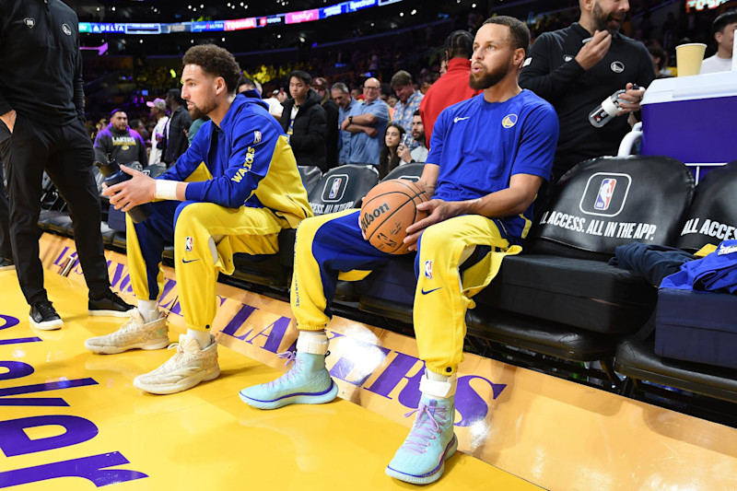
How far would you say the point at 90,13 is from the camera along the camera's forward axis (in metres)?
30.2

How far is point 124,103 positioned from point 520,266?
94.2ft

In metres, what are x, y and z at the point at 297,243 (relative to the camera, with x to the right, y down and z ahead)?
(-0.28, -0.01, 2.35)

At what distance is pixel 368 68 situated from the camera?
2094cm

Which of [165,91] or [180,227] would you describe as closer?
[180,227]

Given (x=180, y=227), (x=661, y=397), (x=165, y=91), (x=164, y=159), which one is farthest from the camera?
(x=165, y=91)

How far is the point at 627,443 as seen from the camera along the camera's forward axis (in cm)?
175

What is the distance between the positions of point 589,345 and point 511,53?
122cm

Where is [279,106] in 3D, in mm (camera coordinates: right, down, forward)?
(-979, -1532, 6527)

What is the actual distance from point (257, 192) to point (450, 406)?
151 cm

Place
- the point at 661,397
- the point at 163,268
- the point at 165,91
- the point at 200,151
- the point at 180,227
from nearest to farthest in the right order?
the point at 661,397 → the point at 180,227 → the point at 200,151 → the point at 163,268 → the point at 165,91

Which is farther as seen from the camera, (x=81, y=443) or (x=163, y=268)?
(x=163, y=268)

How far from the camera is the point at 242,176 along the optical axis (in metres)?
2.61

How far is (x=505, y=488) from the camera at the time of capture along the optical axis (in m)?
1.73

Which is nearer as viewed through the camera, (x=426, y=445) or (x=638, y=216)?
(x=426, y=445)

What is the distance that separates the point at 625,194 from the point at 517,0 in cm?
1683

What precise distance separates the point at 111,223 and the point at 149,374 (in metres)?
2.41

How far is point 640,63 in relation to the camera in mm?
2936

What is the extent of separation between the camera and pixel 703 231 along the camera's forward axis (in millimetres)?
2045

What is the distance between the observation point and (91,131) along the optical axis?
2155cm

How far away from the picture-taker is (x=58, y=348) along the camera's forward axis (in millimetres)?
3119

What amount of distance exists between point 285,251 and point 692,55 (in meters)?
2.01

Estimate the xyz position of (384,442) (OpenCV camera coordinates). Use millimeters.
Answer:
(55, 673, 2021)
